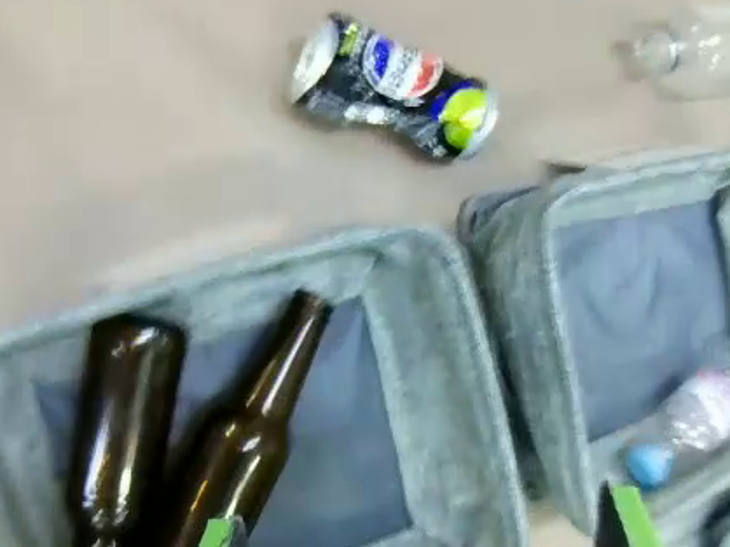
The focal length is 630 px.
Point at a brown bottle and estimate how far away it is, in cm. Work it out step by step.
Location: (229, 472)
Edge pixels: (199, 430), (280, 470)
Apparent size = sqrt((280 - 199)^2 + (470 - 430)^2) = 90 px
Physical size ≈ 5.0 cm
Depth = focal length * physical size / apparent size = 630 * 5.0 / 90 = 35.0 cm
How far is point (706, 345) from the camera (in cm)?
47.3
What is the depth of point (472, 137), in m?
0.373
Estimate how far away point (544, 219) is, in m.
0.322
